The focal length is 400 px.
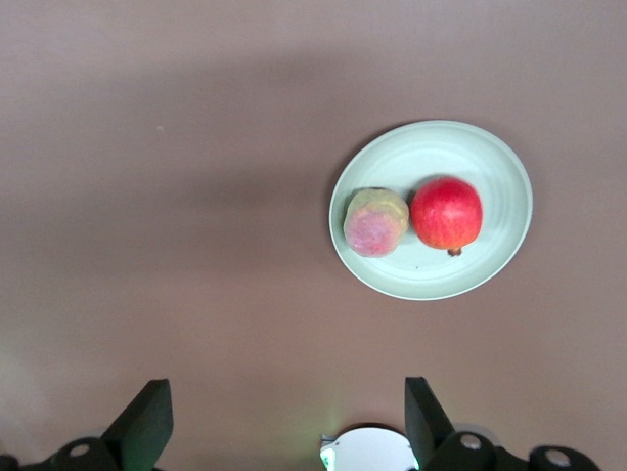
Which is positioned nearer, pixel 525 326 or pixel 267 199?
pixel 267 199

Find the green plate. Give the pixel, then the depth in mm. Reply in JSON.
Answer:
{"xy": [435, 144], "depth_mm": 436}

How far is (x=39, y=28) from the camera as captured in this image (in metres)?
0.432

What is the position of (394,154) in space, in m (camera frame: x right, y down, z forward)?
(0.091, -0.091, 0.446)

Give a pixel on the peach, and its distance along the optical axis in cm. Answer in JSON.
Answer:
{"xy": [375, 220], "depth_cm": 42.9}

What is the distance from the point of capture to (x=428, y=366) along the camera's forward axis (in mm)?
590

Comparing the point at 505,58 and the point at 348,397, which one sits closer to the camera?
the point at 505,58

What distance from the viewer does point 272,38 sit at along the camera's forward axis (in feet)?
1.340

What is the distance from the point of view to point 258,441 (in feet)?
2.374

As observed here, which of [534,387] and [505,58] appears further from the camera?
[534,387]

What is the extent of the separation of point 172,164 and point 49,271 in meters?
0.284

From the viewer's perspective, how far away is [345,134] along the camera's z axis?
0.447m

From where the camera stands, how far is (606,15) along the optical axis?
36.5 cm

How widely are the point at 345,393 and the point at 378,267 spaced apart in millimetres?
252

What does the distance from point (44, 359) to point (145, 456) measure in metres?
0.712

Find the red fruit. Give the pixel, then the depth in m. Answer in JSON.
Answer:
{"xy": [447, 214], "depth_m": 0.413}

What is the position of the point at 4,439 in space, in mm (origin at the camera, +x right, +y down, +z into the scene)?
(-650, 429, 823)

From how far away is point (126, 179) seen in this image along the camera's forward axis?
505mm

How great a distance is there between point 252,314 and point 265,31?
14.72 inches

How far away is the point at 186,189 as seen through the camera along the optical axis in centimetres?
50.2
